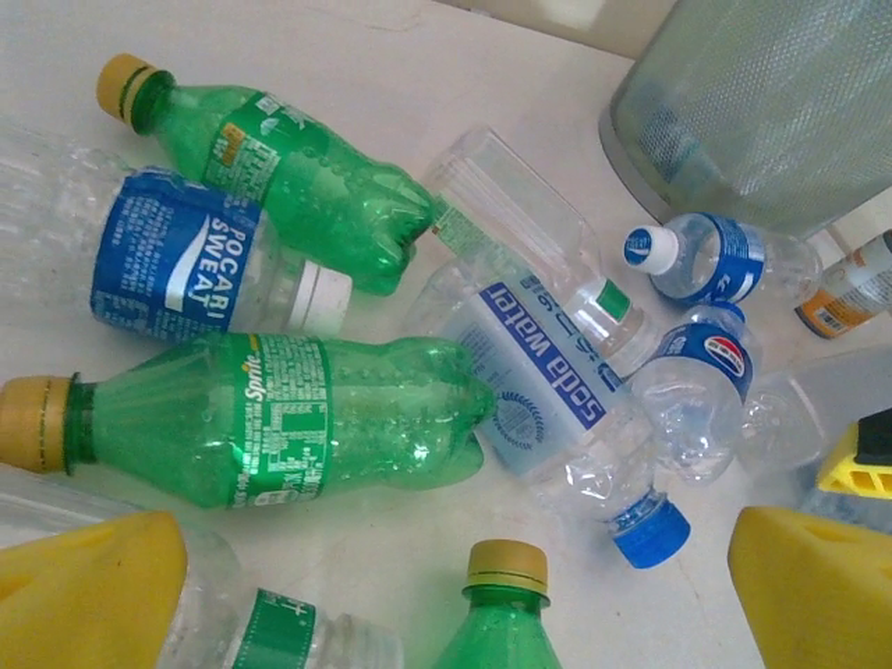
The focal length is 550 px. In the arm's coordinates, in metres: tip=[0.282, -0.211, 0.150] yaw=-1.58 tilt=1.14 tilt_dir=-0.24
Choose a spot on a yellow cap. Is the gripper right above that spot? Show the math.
Yellow cap: at (499, 560)
Going straight down, the gripper lands at: (320, 618)
Offset right in the picture: about 0.064 m
Offset up in the picture: about 0.024 m
Picture right, in the arm's axes = (cos(yaw), sin(yaw)) = (cos(-1.58), sin(-1.58)) = (-0.009, -1.000)
Picture up, in the arm's axes = (-sin(yaw), cos(yaw)) = (1.000, -0.009)
Move = offset right * picture right + offset up * picture up = 0.064 * (-0.009, -1.000) + 0.024 * (1.000, -0.009) = (0.023, -0.064) m
Target = tip + move = (0.282, -0.211) + (0.023, -0.064) = (0.305, -0.275) m
Distance to move = sqrt(0.023^2 + (-0.064)^2) = 0.068 m
Lined up (within 0.02 m)? 0.068 >= 0.02, so no
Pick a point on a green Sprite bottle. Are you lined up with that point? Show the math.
Green Sprite bottle: at (344, 208)
Going straight down, the gripper lands at: (320, 618)
Offset right in the picture: about -0.013 m, ignoring height (the point only appears right of the landing spot because of the viewpoint)
Offset up in the picture: about 0.162 m
Picture right, in the arm's axes = (cos(yaw), sin(yaw)) = (cos(-1.58), sin(-1.58)) = (-0.009, -1.000)
Picture up, in the arm's axes = (-sin(yaw), cos(yaw)) = (1.000, -0.009)
Move = offset right * picture right + offset up * picture up = -0.013 * (-0.009, -1.000) + 0.162 * (1.000, -0.009) = (0.162, 0.012) m
Target = tip + move = (0.282, -0.211) + (0.162, 0.012) = (0.444, -0.199) m
Distance to move = sqrt(0.162^2 + 0.012^2) = 0.162 m
Lined up (within 0.02 m)? 0.162 >= 0.02, so no
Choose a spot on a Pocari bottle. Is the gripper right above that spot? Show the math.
Pocari bottle: at (704, 258)
Going straight down, the gripper lands at: (320, 618)
Offset right in the picture: about 0.221 m
Offset up in the picture: about 0.224 m
Picture right, in the arm's axes = (cos(yaw), sin(yaw)) = (cos(-1.58), sin(-1.58)) = (-0.009, -1.000)
Picture up, in the arm's axes = (-sin(yaw), cos(yaw)) = (1.000, -0.009)
Move = offset right * picture right + offset up * picture up = 0.221 * (-0.009, -1.000) + 0.224 * (1.000, -0.009) = (0.222, -0.223) m
Target = tip + move = (0.282, -0.211) + (0.222, -0.223) = (0.504, -0.434) m
Distance to move = sqrt(0.222^2 + (-0.223)^2) = 0.315 m
Lined up (within 0.02 m)? 0.315 >= 0.02, so no
